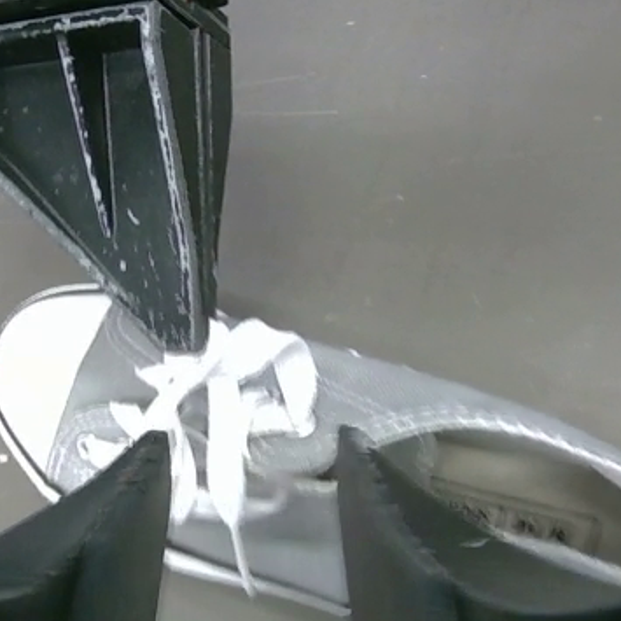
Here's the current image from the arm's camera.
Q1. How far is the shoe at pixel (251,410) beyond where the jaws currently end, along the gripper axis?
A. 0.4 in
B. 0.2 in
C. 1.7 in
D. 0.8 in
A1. D

